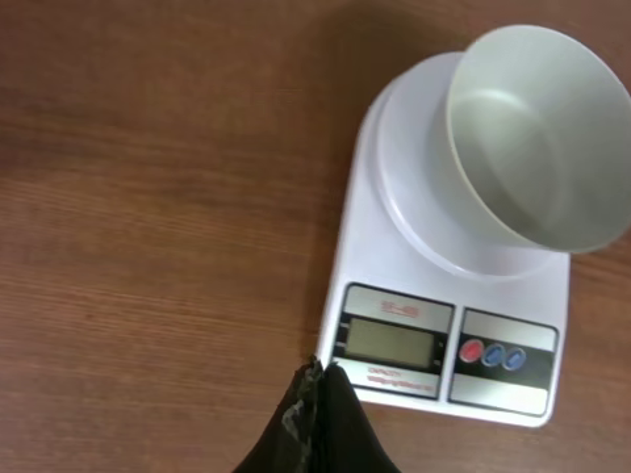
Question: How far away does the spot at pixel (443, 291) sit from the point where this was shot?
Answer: Roughly 0.248 meters

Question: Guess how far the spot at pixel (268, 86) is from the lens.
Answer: Roughly 0.273 meters

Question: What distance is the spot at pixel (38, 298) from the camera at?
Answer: Roughly 0.220 meters

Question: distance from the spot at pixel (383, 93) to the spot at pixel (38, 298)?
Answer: Roughly 0.224 meters

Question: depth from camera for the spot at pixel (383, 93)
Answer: Roughly 0.265 meters

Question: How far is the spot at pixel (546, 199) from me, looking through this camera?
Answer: Roughly 0.252 meters

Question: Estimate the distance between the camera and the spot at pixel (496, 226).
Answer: Roughly 0.195 meters

